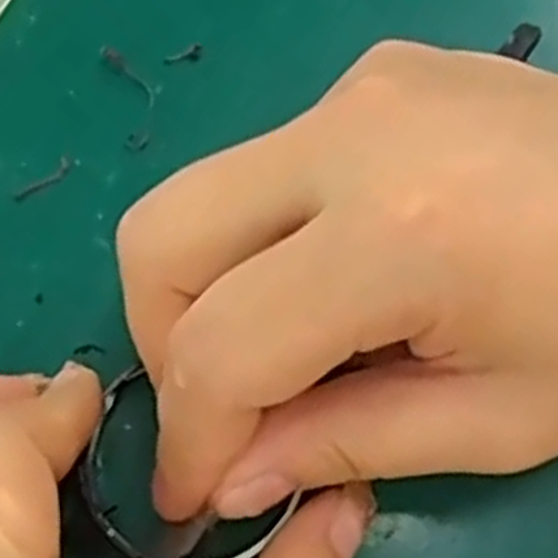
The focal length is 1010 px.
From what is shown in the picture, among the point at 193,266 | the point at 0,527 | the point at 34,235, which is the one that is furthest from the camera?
the point at 34,235

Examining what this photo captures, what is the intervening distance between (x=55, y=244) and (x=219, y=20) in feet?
0.230

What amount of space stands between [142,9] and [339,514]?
131 millimetres

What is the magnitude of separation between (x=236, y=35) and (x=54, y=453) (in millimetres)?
119

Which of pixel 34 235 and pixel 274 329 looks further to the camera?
pixel 34 235

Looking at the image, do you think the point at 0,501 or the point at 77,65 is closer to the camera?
the point at 0,501

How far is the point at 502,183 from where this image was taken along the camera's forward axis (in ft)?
0.514

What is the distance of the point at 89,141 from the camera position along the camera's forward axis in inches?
9.23

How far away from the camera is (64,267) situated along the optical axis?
22.5 centimetres

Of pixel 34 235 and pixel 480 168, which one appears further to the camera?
pixel 34 235

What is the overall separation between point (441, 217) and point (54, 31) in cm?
13.2

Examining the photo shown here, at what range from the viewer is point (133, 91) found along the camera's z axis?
0.784 ft

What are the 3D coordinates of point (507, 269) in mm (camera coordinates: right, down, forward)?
(35, -1, 153)

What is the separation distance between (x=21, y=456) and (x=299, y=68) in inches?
4.87

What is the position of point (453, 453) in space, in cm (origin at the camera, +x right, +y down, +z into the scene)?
(3.1, 3.1, 18.0)

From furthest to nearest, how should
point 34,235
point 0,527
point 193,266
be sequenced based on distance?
1. point 34,235
2. point 193,266
3. point 0,527

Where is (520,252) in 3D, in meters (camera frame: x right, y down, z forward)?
(0.037, -0.004, 0.153)

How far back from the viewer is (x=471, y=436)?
177 millimetres

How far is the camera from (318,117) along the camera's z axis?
175 mm

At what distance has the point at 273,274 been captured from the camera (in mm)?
159

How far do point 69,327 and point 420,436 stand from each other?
3.27 inches

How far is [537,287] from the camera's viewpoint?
0.154m

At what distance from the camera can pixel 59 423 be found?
7.03 inches
